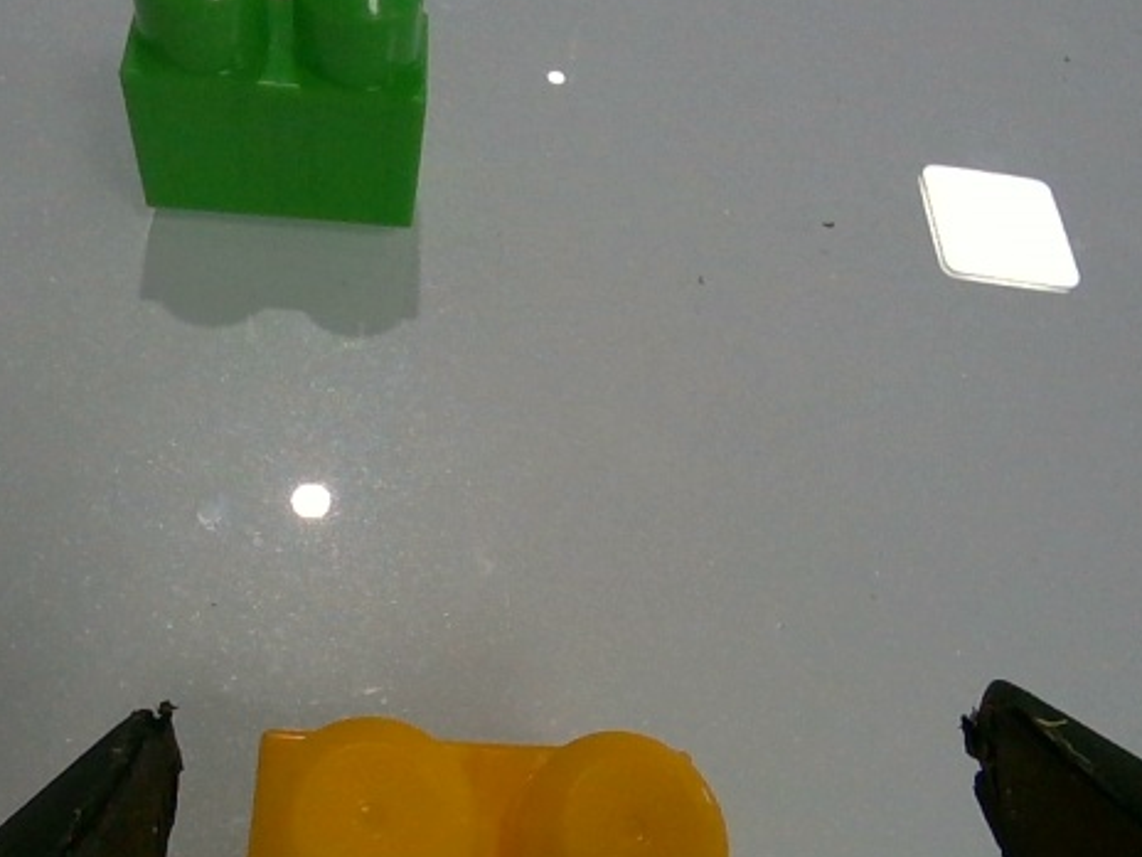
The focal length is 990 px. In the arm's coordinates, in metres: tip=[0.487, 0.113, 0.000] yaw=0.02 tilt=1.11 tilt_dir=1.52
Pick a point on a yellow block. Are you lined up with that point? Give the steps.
Yellow block: at (407, 855)
Where the gripper would land if lowered vertically: (488, 783)
Gap right in the image ≈ -0.011 m
Gap up in the image ≈ -0.011 m
Image right, in the arm's axes = (cos(yaw), sin(yaw)) = (cos(0.02), sin(0.02)) = (1.000, 0.020)
Image up, in the arm's axes = (-sin(yaw), cos(yaw)) = (-0.020, 1.000)
Move = gap right * image right + gap up * image up = -0.011 * (1.000, 0.020) + (-0.011) * (-0.020, 1.000) = (-0.011, -0.011) m
Goal = tip + move = (0.487, 0.113) + (-0.011, -0.011) = (0.476, 0.102) m
Distance to move = sqrt((-0.011)^2 + (-0.011)^2) = 0.016 m
Lined up (within 0.02 m)? 0.016 < 0.02, so yes
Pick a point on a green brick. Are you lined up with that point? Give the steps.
Green brick: at (271, 104)
Where the gripper would land if lowered vertically: (488, 783)
Gap right in the image ≈ -0.044 m
Gap up in the image ≈ 0.142 m
Image right, in the arm's axes = (cos(yaw), sin(yaw)) = (cos(0.02), sin(0.02)) = (1.000, 0.020)
Image up, in the arm's axes = (-sin(yaw), cos(yaw)) = (-0.020, 1.000)
Move = gap right * image right + gap up * image up = -0.044 * (1.000, 0.020) + 0.142 * (-0.020, 1.000) = (-0.047, 0.141) m
Goal = tip + move = (0.487, 0.113) + (-0.047, 0.141) = (0.440, 0.254) m
Distance to move = sqrt((-0.047)^2 + 0.141^2) = 0.149 m
Lined up (within 0.02 m)? 0.149 >= 0.02, so no
